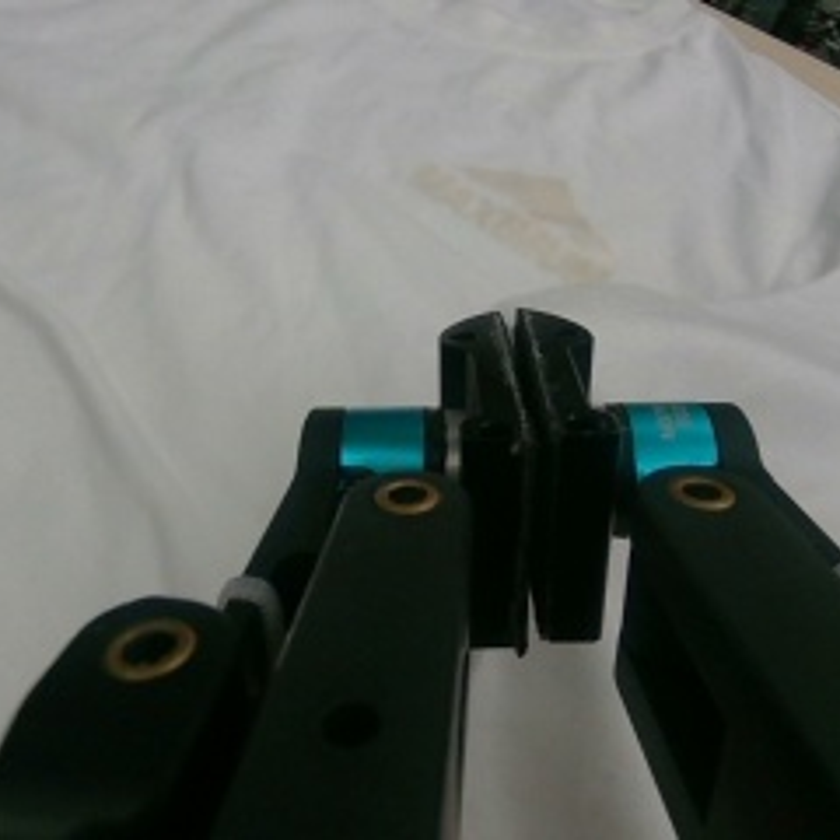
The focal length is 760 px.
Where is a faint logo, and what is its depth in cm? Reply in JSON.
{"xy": [519, 218], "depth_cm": 26.1}
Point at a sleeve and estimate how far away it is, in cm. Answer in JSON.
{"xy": [827, 330], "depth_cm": 25.0}
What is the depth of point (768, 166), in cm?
29.9
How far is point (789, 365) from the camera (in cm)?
23.9
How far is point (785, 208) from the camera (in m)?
0.285
